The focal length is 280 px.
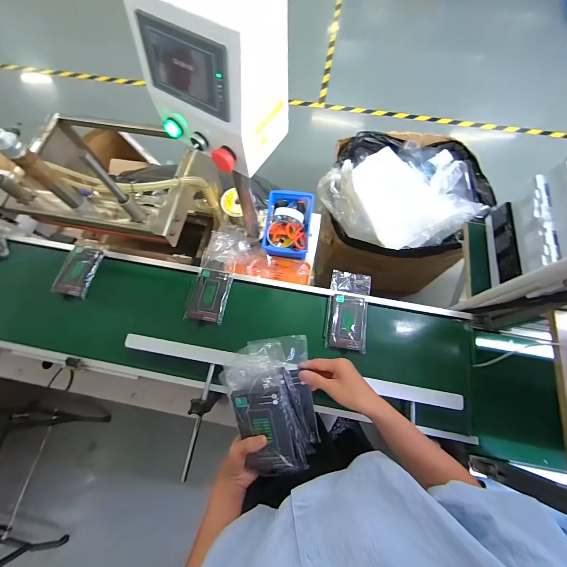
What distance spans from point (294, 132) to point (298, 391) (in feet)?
6.442

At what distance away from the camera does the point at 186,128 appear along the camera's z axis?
0.472 m

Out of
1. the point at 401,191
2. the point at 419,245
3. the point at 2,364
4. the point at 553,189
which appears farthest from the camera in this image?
the point at 401,191

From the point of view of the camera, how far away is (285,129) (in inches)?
19.36

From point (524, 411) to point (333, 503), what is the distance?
0.593 meters

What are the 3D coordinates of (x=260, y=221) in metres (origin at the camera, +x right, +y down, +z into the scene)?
(-0.073, -0.201, 0.913)

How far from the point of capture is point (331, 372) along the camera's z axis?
0.465m

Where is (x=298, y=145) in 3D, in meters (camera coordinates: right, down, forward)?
(0.105, -0.985, 2.020)

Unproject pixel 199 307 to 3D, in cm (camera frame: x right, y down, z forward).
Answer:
(-21.2, 6.0, 71.4)

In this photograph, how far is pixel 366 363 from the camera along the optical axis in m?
1.113

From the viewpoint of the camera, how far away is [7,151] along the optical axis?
43.7cm

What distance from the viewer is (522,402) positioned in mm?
663

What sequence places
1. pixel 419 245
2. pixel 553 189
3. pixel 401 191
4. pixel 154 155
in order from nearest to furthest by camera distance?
pixel 553 189 < pixel 419 245 < pixel 401 191 < pixel 154 155

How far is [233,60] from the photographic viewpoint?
0.328 meters

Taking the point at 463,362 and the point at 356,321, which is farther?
the point at 463,362

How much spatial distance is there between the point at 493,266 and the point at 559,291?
26.4 cm

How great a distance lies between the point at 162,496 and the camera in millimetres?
1317

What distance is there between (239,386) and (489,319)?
68.2cm

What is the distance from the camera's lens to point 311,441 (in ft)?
1.588

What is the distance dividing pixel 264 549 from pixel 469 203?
1196 mm

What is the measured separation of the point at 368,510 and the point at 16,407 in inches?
63.57

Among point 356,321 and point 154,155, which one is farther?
point 154,155

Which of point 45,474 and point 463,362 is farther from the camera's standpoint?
point 45,474
